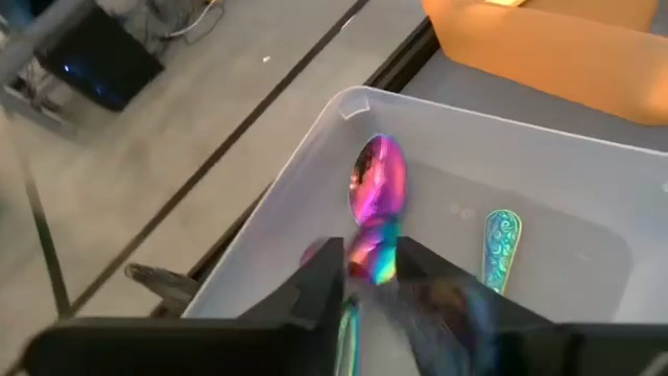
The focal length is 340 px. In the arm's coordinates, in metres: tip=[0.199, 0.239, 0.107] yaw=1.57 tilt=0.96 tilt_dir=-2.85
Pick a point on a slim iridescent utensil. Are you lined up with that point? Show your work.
Slim iridescent utensil: pixel (502, 222)
Spot straight below the gripper: (427, 317)
Offset right in the picture: about 0.052 m
Offset up in the picture: about 0.049 m
Picture right, in the arm's axes = (cos(yaw), sin(yaw)) = (cos(1.57), sin(1.57)) = (0.001, 1.000)
Picture up, in the arm's axes = (-sin(yaw), cos(yaw)) = (-1.000, 0.001)
Move = offset right * picture right + offset up * picture up = 0.052 * (0.001, 1.000) + 0.049 * (-1.000, 0.001) = (-0.049, 0.052) m
Goal = tip + move = (0.199, 0.239) + (-0.049, 0.052) = (0.150, 0.291) m
Length of the move = sqrt((-0.049)^2 + 0.052^2) = 0.071 m
Lined up (within 0.02 m)? 0.071 >= 0.02, so no
